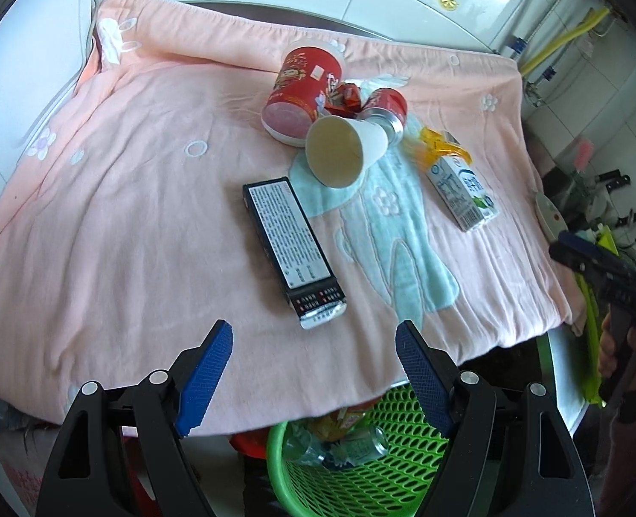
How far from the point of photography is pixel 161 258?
0.181 metres

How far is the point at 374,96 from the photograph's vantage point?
312 millimetres

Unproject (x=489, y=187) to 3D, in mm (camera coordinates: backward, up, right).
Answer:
(-419, 136, 334)

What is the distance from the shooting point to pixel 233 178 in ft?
0.780

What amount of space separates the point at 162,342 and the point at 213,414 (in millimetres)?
61

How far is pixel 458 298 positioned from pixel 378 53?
0.427m

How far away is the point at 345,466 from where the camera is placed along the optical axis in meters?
0.338

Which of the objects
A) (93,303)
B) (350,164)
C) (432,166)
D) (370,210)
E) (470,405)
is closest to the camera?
(470,405)

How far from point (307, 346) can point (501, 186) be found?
525mm

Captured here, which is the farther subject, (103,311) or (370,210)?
(370,210)

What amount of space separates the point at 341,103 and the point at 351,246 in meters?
0.227

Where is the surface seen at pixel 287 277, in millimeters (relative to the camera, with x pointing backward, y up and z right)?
(-193, -14, -22)

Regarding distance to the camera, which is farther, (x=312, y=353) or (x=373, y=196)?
(x=373, y=196)

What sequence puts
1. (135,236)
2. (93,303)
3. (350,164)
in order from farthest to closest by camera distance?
(350,164), (135,236), (93,303)

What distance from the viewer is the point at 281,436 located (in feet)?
0.696

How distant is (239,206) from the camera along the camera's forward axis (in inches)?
8.90

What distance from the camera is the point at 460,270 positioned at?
0.288 m

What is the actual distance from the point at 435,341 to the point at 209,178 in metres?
0.261

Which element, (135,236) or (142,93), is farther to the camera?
(142,93)

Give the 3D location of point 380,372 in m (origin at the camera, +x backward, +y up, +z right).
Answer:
(-0.188, -0.089, 0.049)

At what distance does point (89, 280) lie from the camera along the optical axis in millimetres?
149

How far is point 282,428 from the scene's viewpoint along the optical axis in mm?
215

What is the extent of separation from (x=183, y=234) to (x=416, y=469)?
42.4 cm
